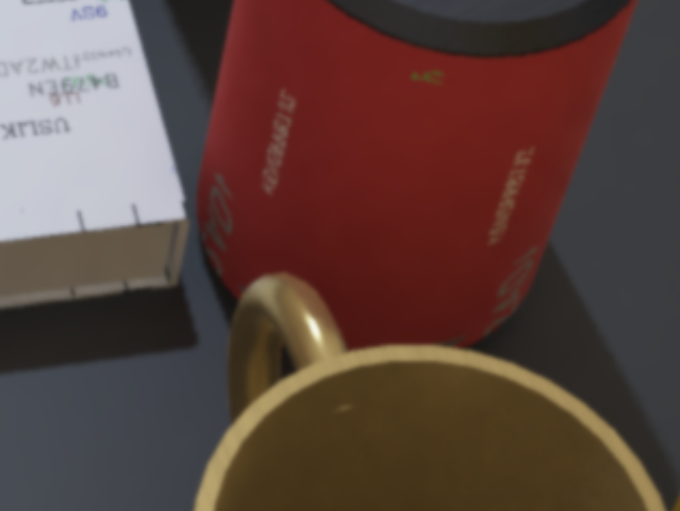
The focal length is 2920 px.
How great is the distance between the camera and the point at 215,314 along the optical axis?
0.605 meters

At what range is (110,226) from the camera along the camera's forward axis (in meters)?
0.583

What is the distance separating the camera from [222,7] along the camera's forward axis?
652 mm

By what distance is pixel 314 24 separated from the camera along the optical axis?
52.7cm

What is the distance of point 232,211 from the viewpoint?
23.09 inches

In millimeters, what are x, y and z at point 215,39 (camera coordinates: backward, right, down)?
(-647, -27, -47)

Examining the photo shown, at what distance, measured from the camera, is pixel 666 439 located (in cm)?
60.5

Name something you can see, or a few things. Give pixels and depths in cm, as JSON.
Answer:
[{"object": "can", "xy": [419, 59], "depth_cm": 51.9}]

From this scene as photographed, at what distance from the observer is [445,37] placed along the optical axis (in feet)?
1.693

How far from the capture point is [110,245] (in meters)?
0.593
